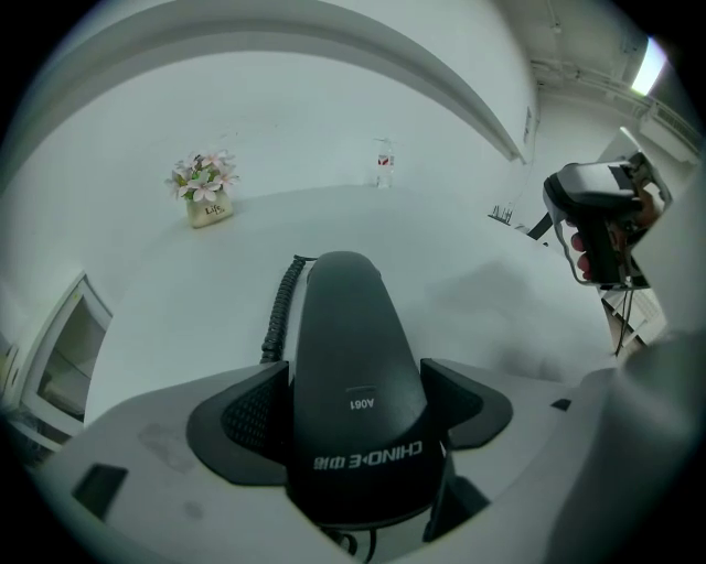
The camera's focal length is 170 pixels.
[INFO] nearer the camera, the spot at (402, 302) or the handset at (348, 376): The handset at (348, 376).
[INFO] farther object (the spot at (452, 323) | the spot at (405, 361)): The spot at (452, 323).
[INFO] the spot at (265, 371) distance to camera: 0.079 m.
